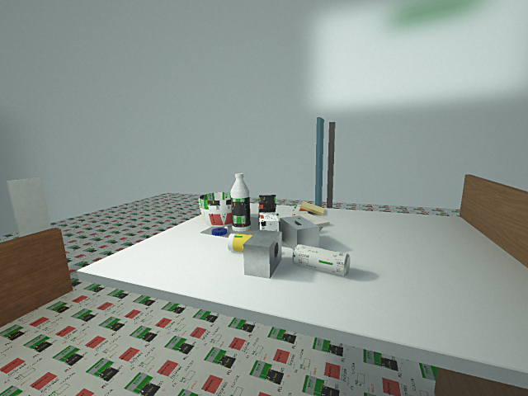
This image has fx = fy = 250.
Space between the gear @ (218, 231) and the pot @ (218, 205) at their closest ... 0.04 metres
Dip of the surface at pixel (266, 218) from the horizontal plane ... 2 degrees
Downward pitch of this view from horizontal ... 12 degrees
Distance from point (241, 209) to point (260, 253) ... 0.34 metres
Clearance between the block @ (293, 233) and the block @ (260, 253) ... 0.06 metres
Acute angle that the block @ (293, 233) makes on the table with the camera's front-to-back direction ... 18 degrees
